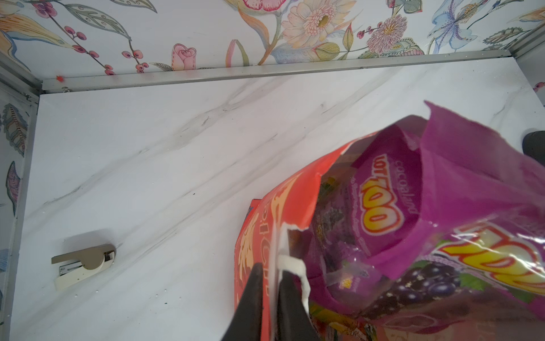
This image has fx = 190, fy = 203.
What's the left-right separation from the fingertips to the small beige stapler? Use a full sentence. For the fingers to line up with the small beige stapler, the hand should shift 0.230 m to the left.
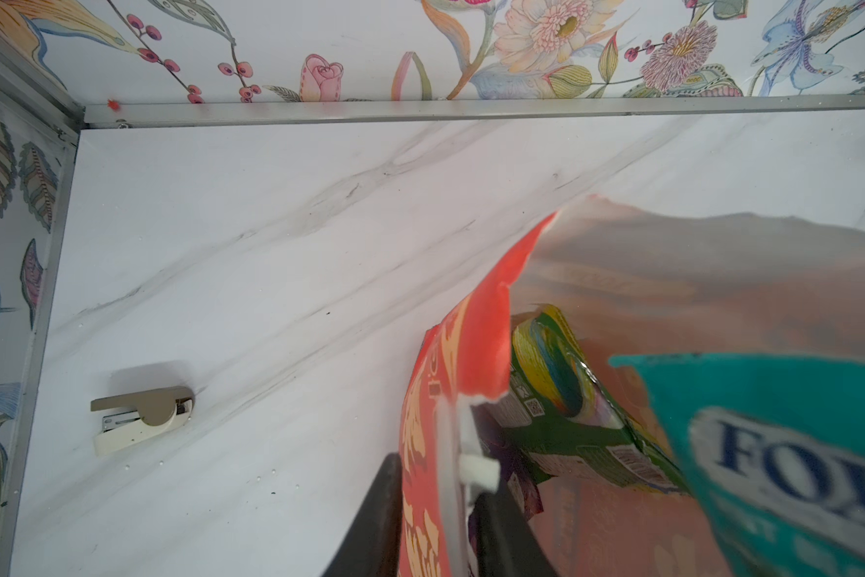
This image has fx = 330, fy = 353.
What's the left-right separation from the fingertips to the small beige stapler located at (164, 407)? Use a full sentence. For the fingers to line up with the small beige stapler, the hand should shift 0.216 m to the left.
